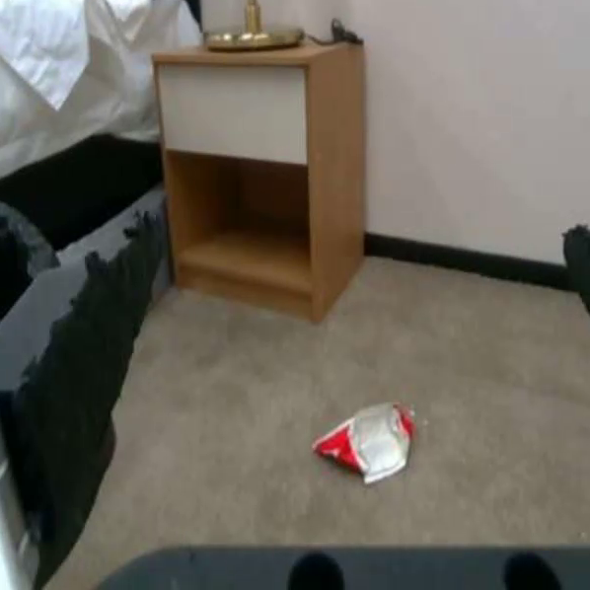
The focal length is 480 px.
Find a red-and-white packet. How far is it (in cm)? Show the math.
Position in the image: (368, 441)
Edges: (342, 466), (412, 419)
Apparent size = √((412 − 342)² + (466 − 419)²) = 84 px
Physical size ≈ 13.3 cm
Depth = focal length × physical size / apparent size = 480 × 13.3 / 84 = 76.0 cm
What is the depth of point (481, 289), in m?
1.157
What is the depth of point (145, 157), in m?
1.142
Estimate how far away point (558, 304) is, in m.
1.098
